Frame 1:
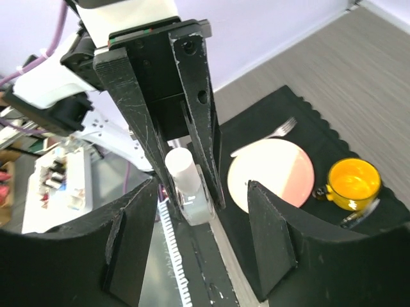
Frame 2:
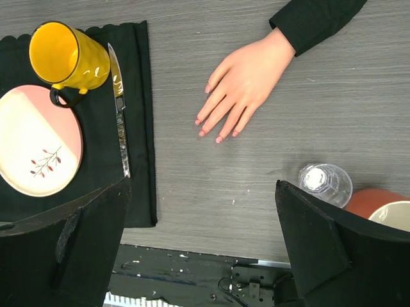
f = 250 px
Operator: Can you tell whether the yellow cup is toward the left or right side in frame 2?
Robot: left
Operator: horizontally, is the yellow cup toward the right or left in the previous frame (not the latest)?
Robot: right
